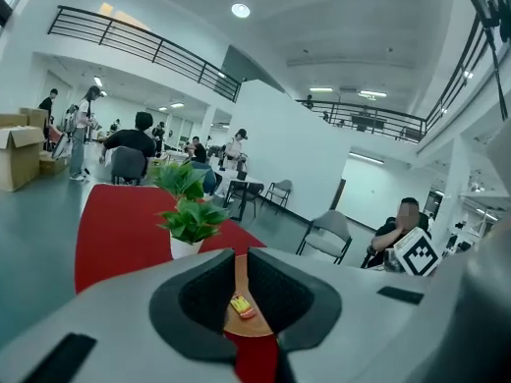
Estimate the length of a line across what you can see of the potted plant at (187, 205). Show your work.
Physical size ≈ 24.3 cm
Edges: (170, 164), (202, 241)
Size in pixels = √((202 - 170)² + (241 - 164)²) = 83 px
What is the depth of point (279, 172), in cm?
363.3
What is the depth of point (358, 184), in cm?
420.8
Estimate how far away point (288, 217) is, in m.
3.411
